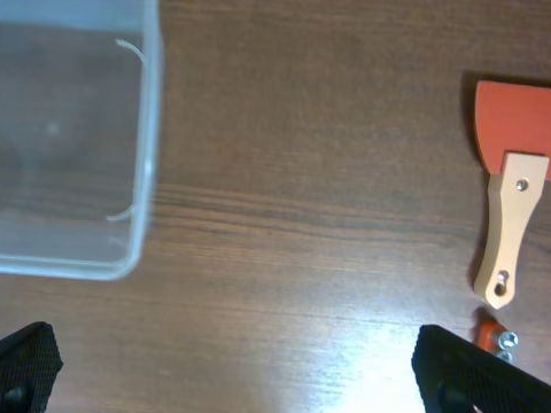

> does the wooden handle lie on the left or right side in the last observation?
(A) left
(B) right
(B)
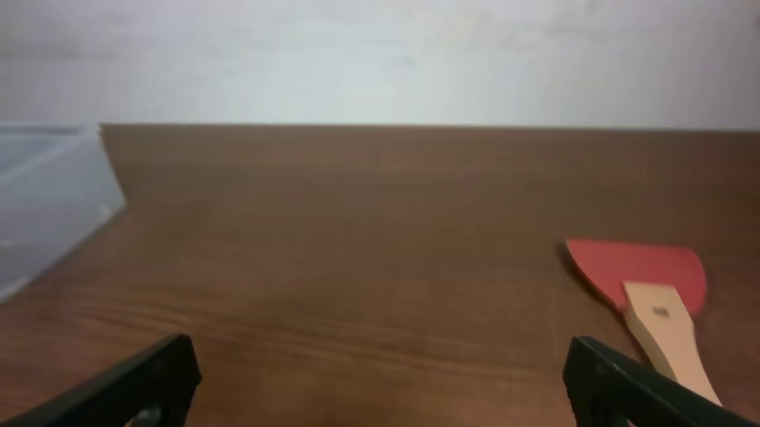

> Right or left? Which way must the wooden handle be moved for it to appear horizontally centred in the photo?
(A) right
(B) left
(B)
